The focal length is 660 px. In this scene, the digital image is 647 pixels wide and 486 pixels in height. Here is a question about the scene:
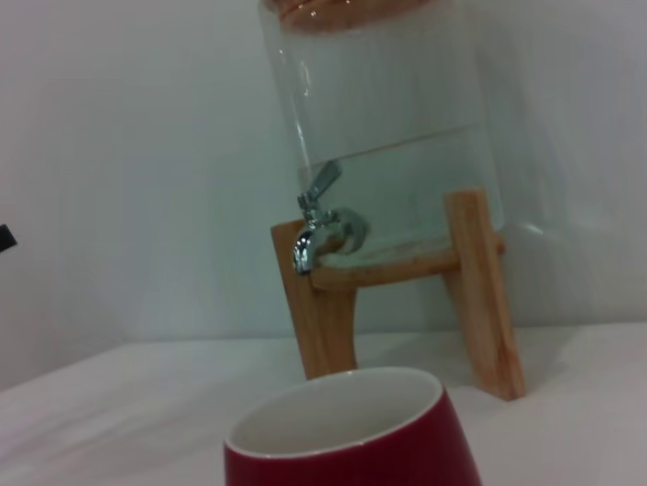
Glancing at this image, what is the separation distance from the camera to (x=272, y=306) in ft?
2.579

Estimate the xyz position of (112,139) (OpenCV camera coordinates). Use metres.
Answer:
(-0.281, -0.137, 0.897)

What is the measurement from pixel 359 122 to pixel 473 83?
3.65 inches

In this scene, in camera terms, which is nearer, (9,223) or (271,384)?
(271,384)

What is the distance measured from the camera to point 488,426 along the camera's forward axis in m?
0.405

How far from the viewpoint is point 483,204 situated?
0.421m

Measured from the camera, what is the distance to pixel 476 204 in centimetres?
42.0

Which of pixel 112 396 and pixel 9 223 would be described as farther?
pixel 9 223

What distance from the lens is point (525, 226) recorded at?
0.576m

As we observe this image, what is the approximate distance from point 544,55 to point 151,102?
1.607ft

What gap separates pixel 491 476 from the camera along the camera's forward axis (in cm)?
34.3

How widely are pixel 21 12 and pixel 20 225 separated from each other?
0.333 meters

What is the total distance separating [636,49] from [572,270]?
181mm

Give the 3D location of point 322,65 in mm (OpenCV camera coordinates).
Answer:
(0, -124, 465)

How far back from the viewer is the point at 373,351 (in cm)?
63.7

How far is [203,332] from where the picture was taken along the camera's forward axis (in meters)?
0.876

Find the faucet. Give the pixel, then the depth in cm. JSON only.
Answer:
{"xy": [314, 225], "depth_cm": 45.4}

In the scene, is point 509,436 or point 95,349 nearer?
point 509,436
